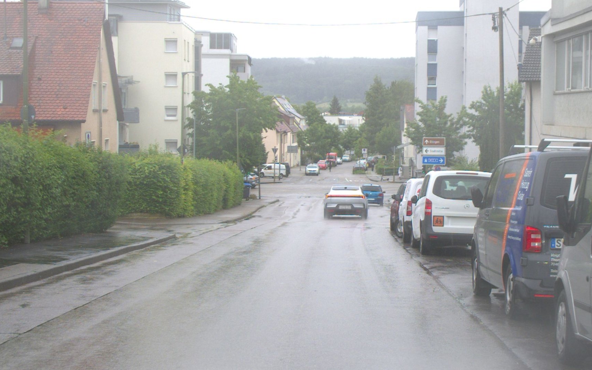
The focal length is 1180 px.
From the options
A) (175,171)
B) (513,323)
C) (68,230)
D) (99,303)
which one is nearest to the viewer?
(513,323)

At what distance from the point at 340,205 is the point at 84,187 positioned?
85.5 feet

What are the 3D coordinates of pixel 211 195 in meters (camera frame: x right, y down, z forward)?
(-3.84, 0.48, 53.65)

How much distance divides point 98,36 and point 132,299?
37885 mm

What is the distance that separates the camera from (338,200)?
53029 millimetres

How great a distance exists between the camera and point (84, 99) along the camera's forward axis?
4958 centimetres

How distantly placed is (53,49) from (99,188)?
23285 mm

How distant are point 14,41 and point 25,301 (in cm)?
3844

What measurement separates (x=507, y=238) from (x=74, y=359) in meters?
4.82

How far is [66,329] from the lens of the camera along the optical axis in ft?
39.6

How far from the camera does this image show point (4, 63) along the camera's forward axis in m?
50.1

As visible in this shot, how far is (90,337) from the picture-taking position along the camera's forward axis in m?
11.5

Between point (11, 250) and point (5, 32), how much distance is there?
103ft

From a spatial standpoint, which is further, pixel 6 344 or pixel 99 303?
pixel 99 303

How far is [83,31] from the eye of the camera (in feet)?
171

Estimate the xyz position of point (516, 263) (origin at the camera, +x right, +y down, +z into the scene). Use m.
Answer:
(2.56, 0.90, 13.63)

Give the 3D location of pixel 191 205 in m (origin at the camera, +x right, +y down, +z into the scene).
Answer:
(-4.38, 0.85, 49.33)

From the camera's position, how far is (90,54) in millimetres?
51213

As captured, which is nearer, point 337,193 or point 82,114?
point 82,114

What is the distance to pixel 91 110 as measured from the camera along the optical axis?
1941 inches

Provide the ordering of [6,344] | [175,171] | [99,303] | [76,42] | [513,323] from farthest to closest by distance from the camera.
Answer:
[76,42] → [175,171] → [99,303] → [513,323] → [6,344]

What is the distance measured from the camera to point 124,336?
37.8 ft

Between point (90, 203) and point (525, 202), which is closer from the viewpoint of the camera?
point (525, 202)
